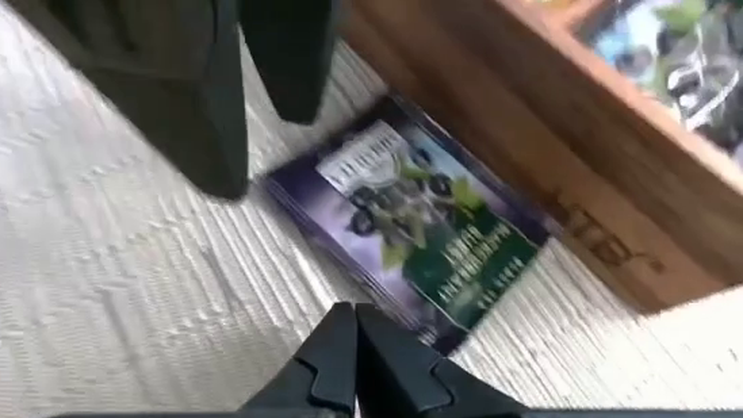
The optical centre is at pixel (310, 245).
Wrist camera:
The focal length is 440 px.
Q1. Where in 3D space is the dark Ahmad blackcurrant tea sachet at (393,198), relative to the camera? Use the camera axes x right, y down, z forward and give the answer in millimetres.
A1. (24, -15, 139)

